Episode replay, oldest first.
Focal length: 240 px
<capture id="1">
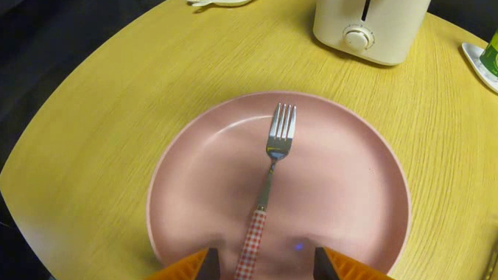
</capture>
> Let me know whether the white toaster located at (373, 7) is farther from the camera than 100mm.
yes
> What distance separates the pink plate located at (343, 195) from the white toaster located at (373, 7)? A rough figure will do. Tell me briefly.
Looks like 222mm.
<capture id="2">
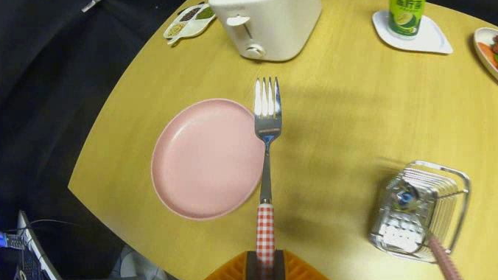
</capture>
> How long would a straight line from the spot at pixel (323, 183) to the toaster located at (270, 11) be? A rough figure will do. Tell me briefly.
Approximately 287mm.
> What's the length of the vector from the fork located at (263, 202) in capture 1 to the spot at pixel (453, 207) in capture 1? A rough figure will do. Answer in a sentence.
I get 187mm.
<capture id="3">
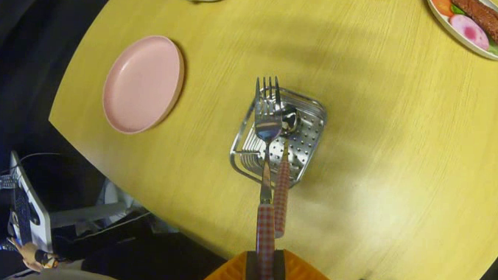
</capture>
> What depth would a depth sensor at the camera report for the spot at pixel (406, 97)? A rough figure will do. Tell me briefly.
Approximately 277mm.
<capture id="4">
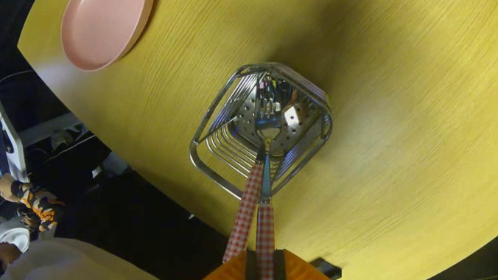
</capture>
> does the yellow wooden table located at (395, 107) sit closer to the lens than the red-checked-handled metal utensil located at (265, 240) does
no
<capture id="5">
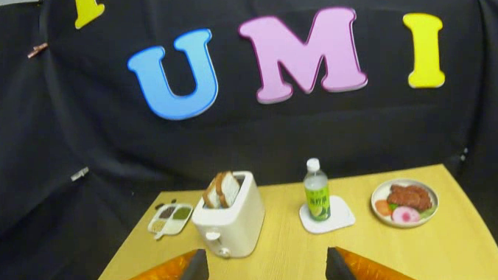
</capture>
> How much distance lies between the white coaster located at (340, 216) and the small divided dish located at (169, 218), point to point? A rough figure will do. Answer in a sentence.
I get 596mm.
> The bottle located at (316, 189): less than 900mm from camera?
yes
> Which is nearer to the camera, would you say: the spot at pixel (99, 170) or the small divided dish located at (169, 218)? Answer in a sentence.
The small divided dish located at (169, 218) is nearer.
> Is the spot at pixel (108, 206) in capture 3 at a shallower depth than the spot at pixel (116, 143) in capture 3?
no
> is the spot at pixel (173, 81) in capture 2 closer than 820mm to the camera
yes
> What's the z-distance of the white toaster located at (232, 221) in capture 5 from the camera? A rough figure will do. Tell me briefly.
Around 516mm.
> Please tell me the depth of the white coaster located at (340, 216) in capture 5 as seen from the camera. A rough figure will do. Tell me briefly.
603mm or so.
